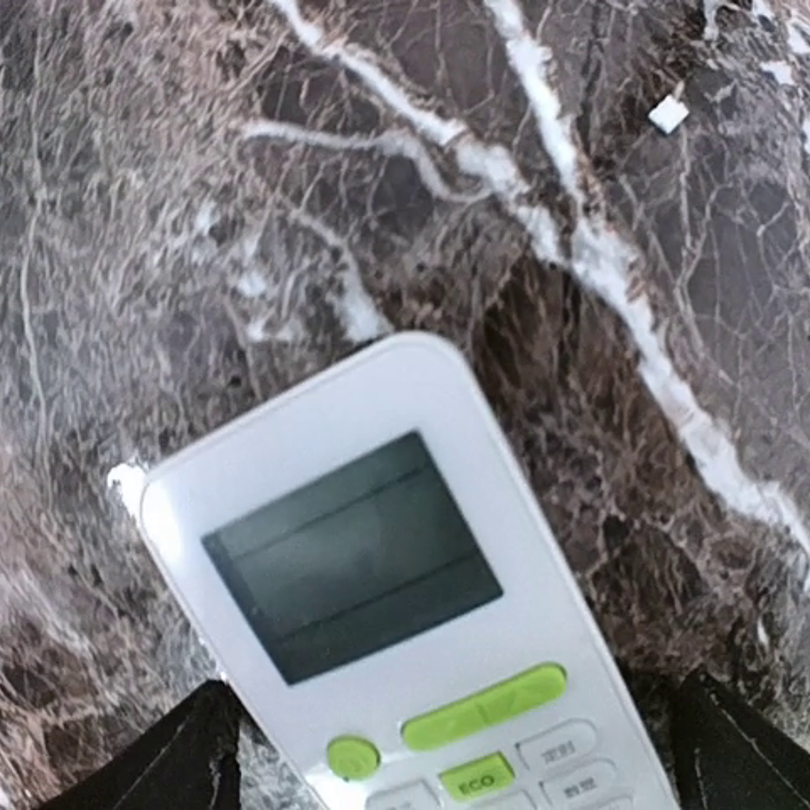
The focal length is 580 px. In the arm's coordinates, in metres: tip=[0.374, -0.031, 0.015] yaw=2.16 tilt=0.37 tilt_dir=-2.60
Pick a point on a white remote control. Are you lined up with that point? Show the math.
White remote control: pixel (353, 544)
Where the gripper would land: (457, 714)
Offset right in the picture ≈ -0.014 m
Offset up in the picture ≈ 0.036 m
Picture right, in the arm's axes = (cos(yaw), sin(yaw)) = (cos(2.16), sin(2.16)) = (-0.556, 0.831)
Picture up, in the arm's axes = (-sin(yaw), cos(yaw)) = (-0.831, -0.556)
Move = offset right × picture right + offset up × picture up = -0.014 × (-0.556, 0.831) + 0.036 × (-0.831, -0.556) = (-0.022, -0.032) m
Goal = tip + move = (0.374, -0.031) + (-0.022, -0.032) = (0.352, -0.063) m
Length of the move = √((-0.022)² + (-0.032)²) = 0.039 m
Lined up (within 0.02 m)? 0.039 ≥ 0.02, so no
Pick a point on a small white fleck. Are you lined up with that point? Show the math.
Small white fleck: pixel (669, 113)
Where the gripper would land: (457, 714)
Offset right in the picture ≈ 0.039 m
Offset up in the picture ≈ 0.105 m
Picture right, in the arm's axes = (cos(yaw), sin(yaw)) = (cos(2.16), sin(2.16)) = (-0.556, 0.831)
Picture up, in the arm's axes = (-sin(yaw), cos(yaw)) = (-0.831, -0.556)
Move = offset right × picture right + offset up × picture up = 0.039 × (-0.556, 0.831) + 0.105 × (-0.831, -0.556) = (-0.109, -0.026) m
Goal = tip + move = (0.374, -0.031) + (-0.109, -0.026) = (0.265, -0.057) m
Length of the move = √((-0.109)² + (-0.026)²) = 0.112 m
Lined up (within 0.02 m)? 0.112 ≥ 0.02, so no
